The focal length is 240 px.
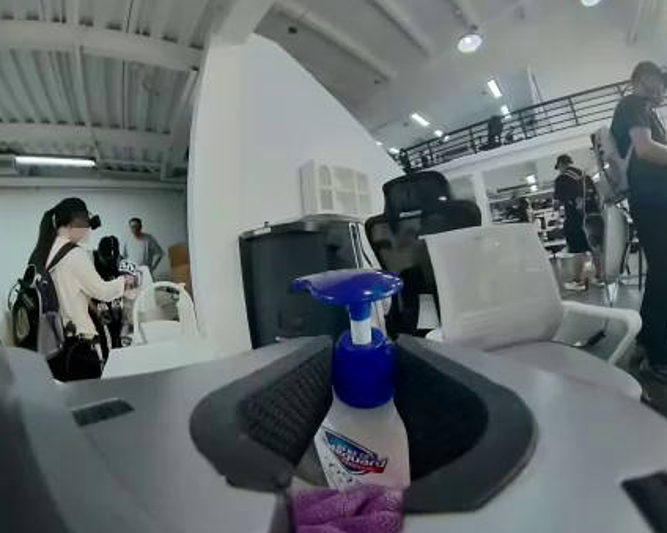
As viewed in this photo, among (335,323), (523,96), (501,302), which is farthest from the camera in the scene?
(523,96)

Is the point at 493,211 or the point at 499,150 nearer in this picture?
the point at 499,150

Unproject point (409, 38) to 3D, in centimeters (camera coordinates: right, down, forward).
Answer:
(167.6, -527.6, 380.3)

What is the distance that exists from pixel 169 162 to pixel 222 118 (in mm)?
2578

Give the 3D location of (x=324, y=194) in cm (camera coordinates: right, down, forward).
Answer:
(-10.5, -78.6, 252.8)

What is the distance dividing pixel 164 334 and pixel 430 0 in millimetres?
6545

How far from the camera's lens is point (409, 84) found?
491.6 centimetres

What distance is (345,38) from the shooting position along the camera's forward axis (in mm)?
3793

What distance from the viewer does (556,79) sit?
9.044 ft

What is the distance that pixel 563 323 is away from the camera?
62.9cm

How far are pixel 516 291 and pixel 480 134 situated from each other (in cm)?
555.9

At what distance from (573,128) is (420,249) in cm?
535.1

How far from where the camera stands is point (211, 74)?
107.2 centimetres

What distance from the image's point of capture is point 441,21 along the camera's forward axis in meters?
3.198

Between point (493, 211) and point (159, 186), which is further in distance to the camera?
point (493, 211)

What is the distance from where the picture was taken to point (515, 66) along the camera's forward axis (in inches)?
128.83

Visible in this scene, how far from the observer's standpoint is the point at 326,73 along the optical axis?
4.659 meters

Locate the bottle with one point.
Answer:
(364,425)

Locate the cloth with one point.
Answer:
(346, 529)
